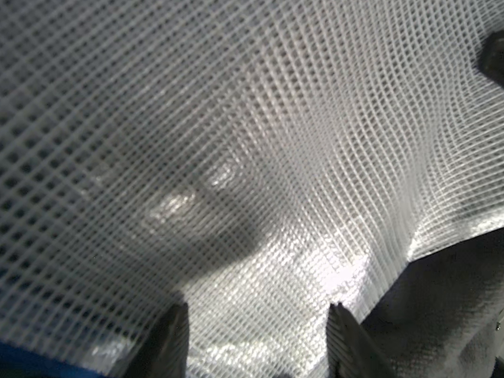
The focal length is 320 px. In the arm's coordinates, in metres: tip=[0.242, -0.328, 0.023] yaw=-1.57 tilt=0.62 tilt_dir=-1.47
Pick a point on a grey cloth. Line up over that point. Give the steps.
Grey cloth: at (430, 324)
Spot straight below the gripper: (242, 302)
Gap right in the picture ≈ 0.086 m
Gap up in the picture ≈ -0.044 m
Picture right, in the arm's axes = (cos(yaw), sin(yaw)) = (cos(-1.57), sin(-1.57)) = (0.001, -1.000)
Picture up, in the arm's axes = (-sin(yaw), cos(yaw)) = (1.000, 0.001)
Move = gap right × picture right + gap up × picture up = 0.086 × (0.001, -1.000) + (-0.044) × (1.000, 0.001) = (-0.044, -0.086) m
Goal = tip + move = (0.242, -0.328) + (-0.044, -0.086) = (0.198, -0.414) m
Length of the move = √((-0.044)² + (-0.086)²) = 0.097 m
Lined up before moving (within 0.02 m)? 0.097 ≥ 0.02, so no
